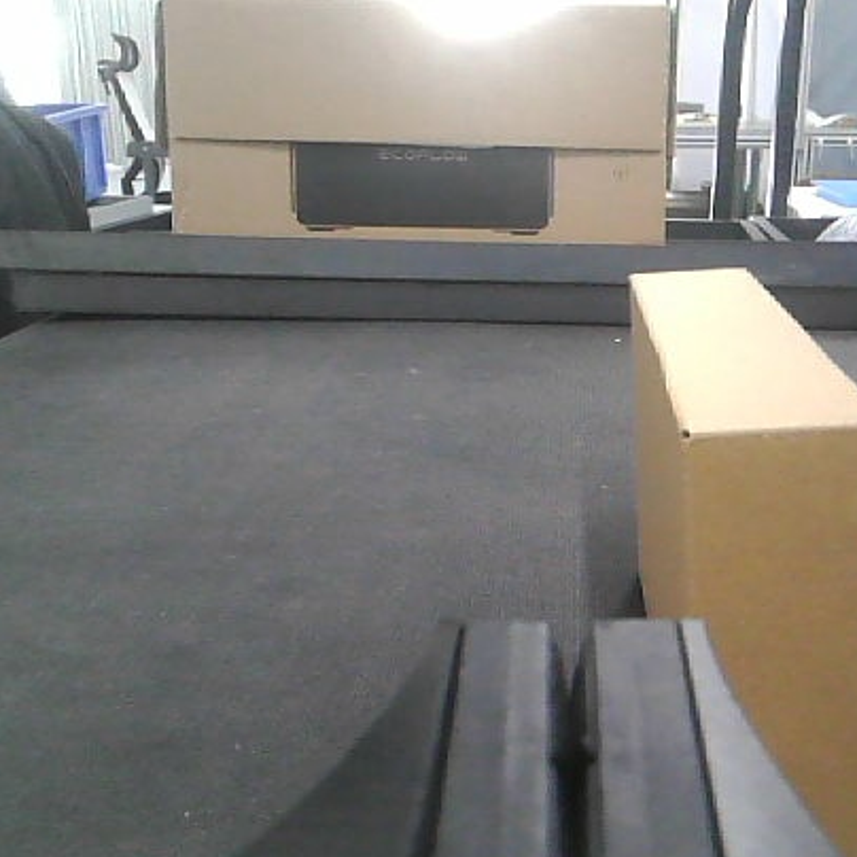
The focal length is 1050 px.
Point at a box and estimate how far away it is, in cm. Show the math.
Location: (327, 117)
Endpoints: (167, 113), (664, 125)
Span in pixels = √((664 − 167)² + (125 − 113)²) = 497 px
Real span ≈ 44.9 cm
Distance from the camera = focal length × real span ÷ span in pixels = 1050 × 44.9 ÷ 497 = 94.9 cm
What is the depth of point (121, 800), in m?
0.34
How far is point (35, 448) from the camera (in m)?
0.65
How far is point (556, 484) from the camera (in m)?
0.60
